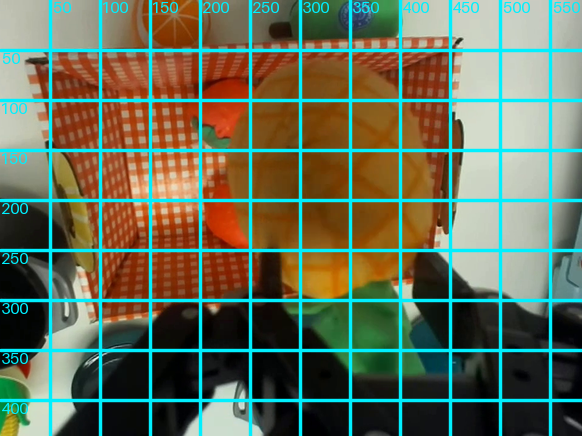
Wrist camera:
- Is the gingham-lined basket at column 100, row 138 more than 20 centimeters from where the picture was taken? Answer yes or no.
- Yes.
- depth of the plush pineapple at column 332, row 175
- 15.7 centimeters.
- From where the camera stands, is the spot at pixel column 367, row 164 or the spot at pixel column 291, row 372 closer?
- The spot at pixel column 291, row 372.
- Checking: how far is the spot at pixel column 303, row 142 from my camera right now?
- 15.9 centimeters.
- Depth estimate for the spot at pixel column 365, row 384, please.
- 9.5 centimeters.
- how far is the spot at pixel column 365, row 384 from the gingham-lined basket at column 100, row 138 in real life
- 28.5 centimeters.
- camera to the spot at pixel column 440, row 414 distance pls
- 8.8 centimeters.
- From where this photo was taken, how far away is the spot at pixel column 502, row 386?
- 8.6 centimeters.
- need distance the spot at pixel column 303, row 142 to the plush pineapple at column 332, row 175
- 1.6 centimeters.
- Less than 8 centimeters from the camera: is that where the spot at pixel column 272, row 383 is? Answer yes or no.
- No.
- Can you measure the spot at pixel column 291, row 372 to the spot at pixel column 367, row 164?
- 8.9 centimeters.
